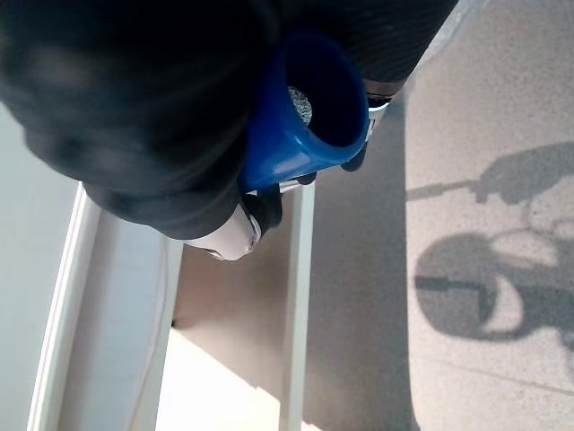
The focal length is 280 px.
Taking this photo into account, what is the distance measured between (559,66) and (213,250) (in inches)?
24.40

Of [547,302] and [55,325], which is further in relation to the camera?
[547,302]

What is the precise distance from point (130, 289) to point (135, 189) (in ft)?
0.756

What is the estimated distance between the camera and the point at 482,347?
440mm

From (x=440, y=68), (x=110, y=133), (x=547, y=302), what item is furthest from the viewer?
(x=440, y=68)

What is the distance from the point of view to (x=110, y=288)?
0.263m

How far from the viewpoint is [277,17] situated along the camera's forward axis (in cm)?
7.9

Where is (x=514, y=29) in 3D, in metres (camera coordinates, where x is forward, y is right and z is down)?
(0.486, 0.418, -0.349)

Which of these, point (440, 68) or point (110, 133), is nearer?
point (110, 133)

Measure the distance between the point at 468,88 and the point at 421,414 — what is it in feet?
1.925

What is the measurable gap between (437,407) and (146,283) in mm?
496

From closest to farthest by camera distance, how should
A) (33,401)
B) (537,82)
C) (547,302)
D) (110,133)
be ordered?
(110,133) → (33,401) → (547,302) → (537,82)

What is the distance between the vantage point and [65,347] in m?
0.227

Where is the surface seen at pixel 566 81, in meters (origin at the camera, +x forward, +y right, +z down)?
(0.421, 0.444, -0.225)

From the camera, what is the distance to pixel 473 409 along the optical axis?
0.428 metres

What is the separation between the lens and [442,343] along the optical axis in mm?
481

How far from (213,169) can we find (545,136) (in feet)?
1.873

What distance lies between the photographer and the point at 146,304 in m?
0.279

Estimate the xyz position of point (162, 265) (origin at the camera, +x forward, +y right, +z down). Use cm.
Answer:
(28.8, -11.3, 3.7)

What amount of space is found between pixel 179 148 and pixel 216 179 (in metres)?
0.017

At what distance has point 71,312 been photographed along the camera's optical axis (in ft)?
0.764

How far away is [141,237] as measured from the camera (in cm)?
27.7

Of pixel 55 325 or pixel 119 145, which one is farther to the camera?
pixel 55 325
